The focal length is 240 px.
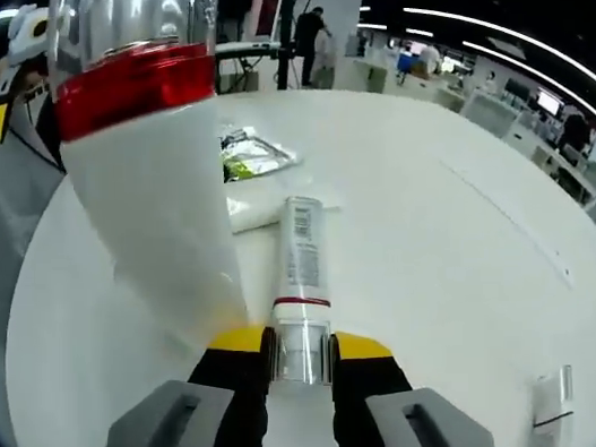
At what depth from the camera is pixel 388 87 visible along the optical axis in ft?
8.078

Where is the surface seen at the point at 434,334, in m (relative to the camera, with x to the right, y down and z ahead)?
(0.089, 0.072, 0.126)

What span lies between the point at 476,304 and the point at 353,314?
0.104 meters

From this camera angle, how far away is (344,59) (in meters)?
2.942

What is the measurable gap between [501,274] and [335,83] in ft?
12.212

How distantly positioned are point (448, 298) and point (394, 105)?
1.979 feet

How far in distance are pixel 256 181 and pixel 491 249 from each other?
0.814 ft

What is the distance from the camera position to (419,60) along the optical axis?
2080 mm

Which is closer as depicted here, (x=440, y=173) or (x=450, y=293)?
(x=450, y=293)

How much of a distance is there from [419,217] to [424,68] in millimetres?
2900

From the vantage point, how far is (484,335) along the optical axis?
0.121 m

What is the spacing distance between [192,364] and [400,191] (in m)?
0.246

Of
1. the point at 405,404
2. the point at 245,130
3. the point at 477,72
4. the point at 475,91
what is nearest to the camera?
the point at 405,404

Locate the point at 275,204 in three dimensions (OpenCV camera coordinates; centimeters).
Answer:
(-1.8, -1.5, 18.7)

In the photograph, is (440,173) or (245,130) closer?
(440,173)

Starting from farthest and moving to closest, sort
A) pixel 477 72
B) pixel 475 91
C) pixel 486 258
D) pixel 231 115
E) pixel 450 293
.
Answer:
pixel 477 72 > pixel 475 91 > pixel 231 115 > pixel 486 258 > pixel 450 293

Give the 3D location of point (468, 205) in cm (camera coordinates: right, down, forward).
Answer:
(21.0, -2.2, 24.2)

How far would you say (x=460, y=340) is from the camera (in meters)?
0.121

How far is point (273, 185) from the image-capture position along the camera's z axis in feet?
0.710

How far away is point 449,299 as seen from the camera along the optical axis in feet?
0.478

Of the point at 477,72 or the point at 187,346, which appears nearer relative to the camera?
the point at 187,346

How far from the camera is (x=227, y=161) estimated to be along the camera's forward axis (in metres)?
0.256

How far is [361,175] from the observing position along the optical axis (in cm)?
26.0
